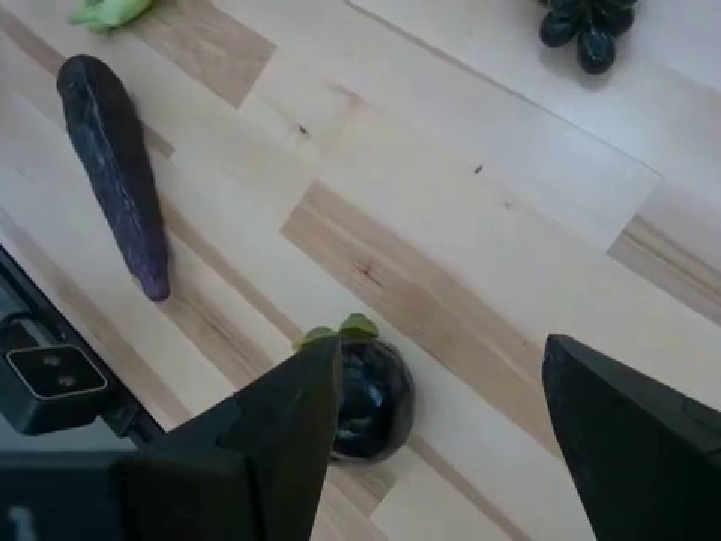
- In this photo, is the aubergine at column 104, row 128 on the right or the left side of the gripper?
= left
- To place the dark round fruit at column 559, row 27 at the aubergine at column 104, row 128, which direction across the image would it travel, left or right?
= left
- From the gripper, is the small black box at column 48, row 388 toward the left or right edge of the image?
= left
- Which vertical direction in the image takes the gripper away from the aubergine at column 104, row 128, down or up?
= down
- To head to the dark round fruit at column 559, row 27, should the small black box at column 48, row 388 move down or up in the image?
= up
